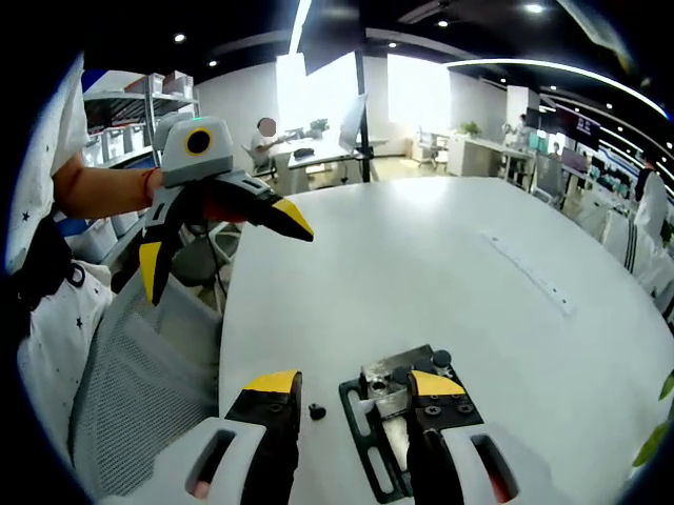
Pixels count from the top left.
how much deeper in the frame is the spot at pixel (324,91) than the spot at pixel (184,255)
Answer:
~1936 mm
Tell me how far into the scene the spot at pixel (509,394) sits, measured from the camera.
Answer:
~191 mm
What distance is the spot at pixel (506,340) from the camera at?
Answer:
~253 mm
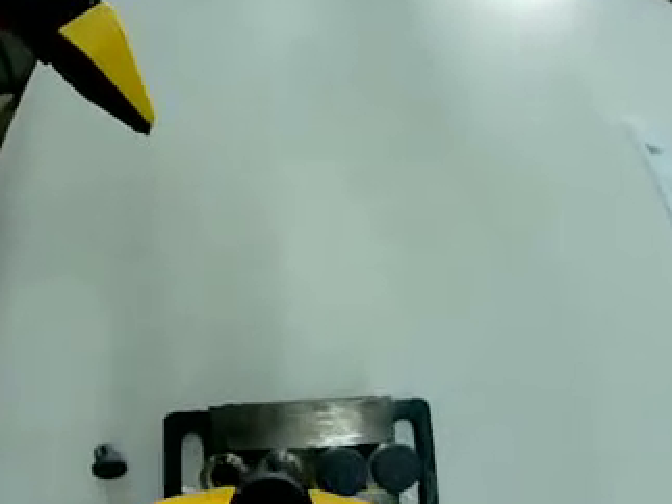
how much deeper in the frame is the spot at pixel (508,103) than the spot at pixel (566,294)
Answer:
~83 mm
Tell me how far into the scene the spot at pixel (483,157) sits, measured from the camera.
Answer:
~312 mm
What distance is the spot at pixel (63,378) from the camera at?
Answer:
~203 mm
